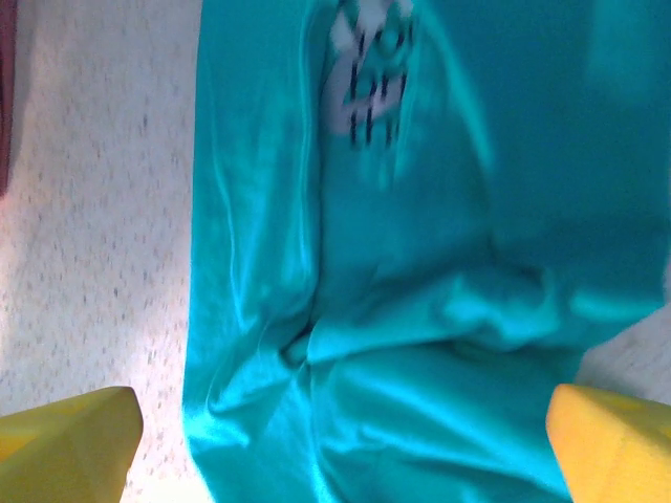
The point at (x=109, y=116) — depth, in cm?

25 centimeters

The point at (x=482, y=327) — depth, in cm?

15 centimeters

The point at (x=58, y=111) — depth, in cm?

26 centimeters

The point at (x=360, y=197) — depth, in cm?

19 centimeters

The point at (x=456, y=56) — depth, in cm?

16 centimeters

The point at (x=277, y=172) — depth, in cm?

20 centimeters

